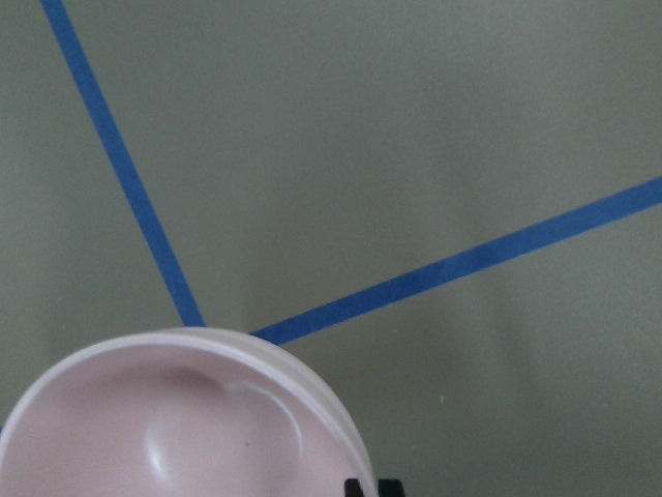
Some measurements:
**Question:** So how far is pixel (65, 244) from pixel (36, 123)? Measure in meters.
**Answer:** 0.058 metres.

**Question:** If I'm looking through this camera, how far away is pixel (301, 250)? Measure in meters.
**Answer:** 0.208 metres.

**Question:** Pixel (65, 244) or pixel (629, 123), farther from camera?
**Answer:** Pixel (65, 244).

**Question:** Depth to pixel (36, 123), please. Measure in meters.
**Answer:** 0.223 metres.

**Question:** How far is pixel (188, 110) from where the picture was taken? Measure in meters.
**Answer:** 0.211 metres.

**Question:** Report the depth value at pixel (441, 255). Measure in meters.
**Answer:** 0.200 metres.

